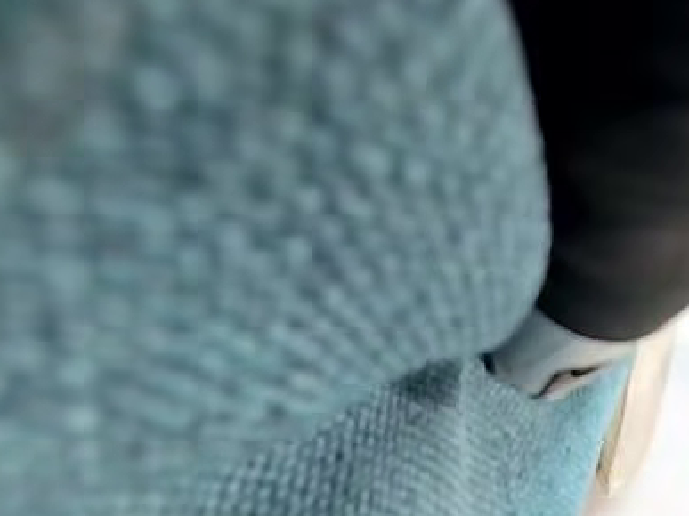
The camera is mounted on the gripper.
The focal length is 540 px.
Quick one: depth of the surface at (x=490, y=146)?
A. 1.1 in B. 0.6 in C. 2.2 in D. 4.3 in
C.
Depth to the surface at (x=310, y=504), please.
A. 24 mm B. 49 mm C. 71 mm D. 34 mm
C.
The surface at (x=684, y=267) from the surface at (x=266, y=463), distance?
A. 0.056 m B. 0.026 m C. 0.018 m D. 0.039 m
A.
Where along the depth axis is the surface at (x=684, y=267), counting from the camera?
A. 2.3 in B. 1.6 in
A.
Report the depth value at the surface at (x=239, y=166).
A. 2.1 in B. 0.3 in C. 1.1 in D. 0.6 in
A.
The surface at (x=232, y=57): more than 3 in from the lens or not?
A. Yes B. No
B.
